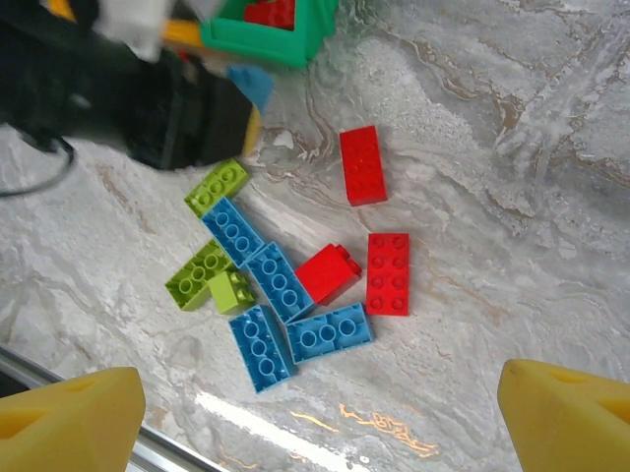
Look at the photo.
Dragging a cursor across the photo from the left edge to the right edge, which would it pass first, the red rectangular plastic brick near [388, 248] or the small blue brick near [261, 343]?
Options: the red rectangular plastic brick | the small blue brick
Answer: the small blue brick
Suppose the red rectangular plastic brick near [388, 248] gets towed away from the small blue brick near [261, 343]. Which side of the red rectangular plastic brick near [388, 248] is at the front, left or right?
Options: right | left
Answer: right
